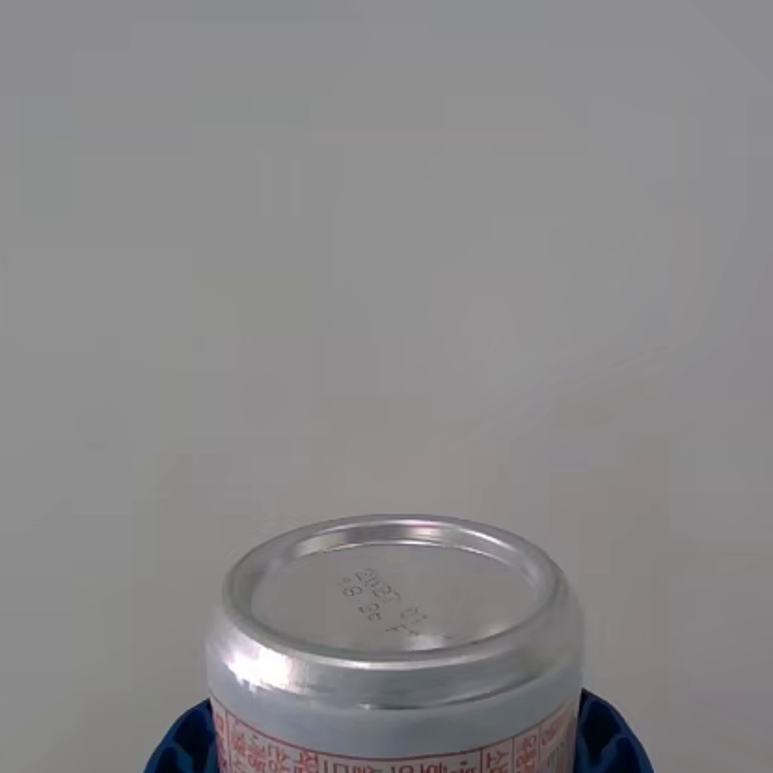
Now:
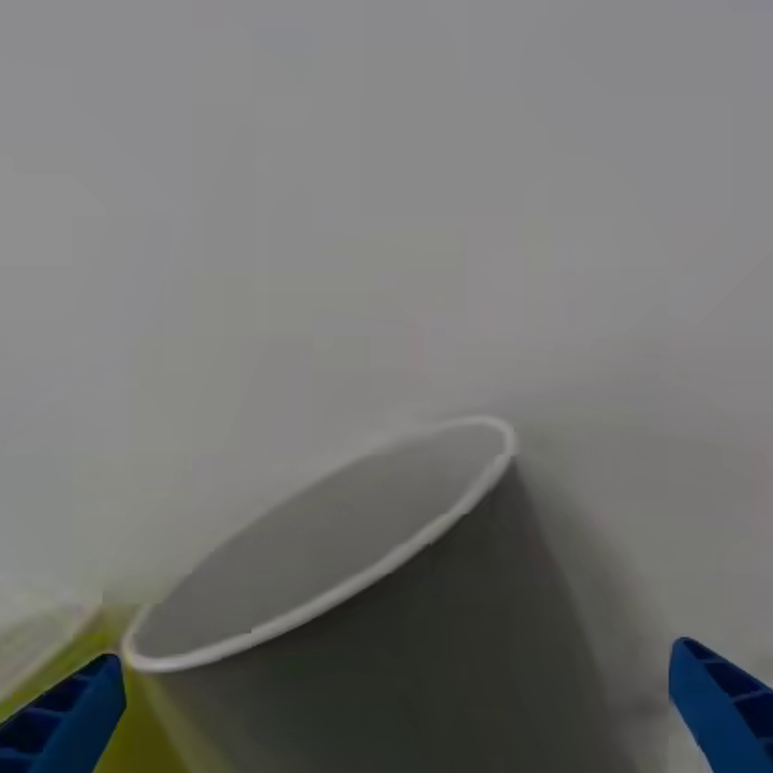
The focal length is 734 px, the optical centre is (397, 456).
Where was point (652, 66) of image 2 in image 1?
out of view
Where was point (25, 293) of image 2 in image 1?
out of view
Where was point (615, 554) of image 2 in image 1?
out of view
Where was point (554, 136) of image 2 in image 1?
out of view
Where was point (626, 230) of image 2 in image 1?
out of view
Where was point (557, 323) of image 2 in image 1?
out of view
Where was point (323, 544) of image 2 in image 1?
out of view
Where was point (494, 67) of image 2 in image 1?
out of view
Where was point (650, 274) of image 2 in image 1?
out of view
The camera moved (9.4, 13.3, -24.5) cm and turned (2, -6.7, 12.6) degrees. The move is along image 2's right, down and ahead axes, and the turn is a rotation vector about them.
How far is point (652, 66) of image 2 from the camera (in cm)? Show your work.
Match in image 1: out of view, so can't triangulate
Depth by eye ≈ 35.4 cm
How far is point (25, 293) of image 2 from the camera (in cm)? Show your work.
Match in image 1: out of view, so can't triangulate
Depth by eye ≈ 45.7 cm
